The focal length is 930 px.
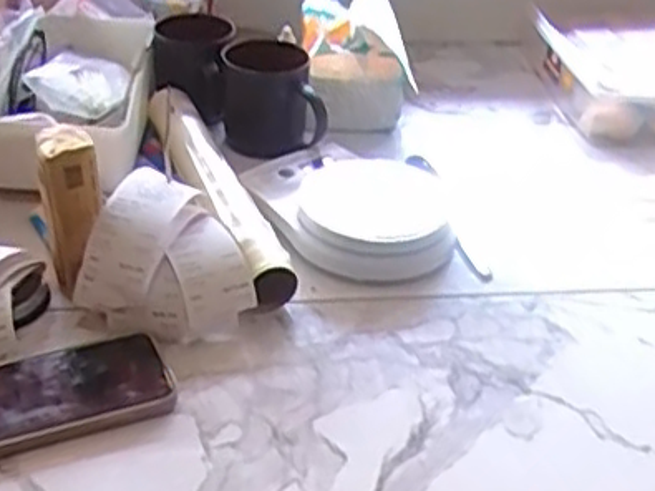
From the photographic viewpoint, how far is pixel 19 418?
1.926 ft

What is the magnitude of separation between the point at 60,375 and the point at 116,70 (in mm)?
283

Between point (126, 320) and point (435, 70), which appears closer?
point (126, 320)

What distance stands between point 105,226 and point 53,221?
4.4cm

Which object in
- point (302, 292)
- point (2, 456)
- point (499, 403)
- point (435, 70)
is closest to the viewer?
point (2, 456)

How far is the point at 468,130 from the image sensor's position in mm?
939

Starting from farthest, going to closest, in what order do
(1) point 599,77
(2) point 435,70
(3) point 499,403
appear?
(2) point 435,70
(1) point 599,77
(3) point 499,403

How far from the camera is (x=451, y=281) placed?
729 millimetres

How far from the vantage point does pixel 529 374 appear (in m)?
0.655

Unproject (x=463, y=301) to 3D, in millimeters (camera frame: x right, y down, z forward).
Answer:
(104, 42, 712)

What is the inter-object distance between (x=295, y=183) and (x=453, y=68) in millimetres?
313

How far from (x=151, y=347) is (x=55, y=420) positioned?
0.288 feet

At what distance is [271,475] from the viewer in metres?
0.572

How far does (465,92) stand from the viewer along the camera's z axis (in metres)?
0.965

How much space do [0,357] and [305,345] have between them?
21.3 cm

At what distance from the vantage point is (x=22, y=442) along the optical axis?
1.898ft

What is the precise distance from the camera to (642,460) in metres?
0.600

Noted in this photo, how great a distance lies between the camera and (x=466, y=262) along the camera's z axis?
0.737 metres

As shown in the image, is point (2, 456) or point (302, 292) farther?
point (302, 292)

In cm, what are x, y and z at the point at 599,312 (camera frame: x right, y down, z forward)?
(20.7, 5.1, 71.3)

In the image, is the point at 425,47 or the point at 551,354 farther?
the point at 425,47

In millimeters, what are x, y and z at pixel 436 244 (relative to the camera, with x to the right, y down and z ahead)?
(88, -1, 747)

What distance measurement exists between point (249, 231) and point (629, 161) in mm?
438
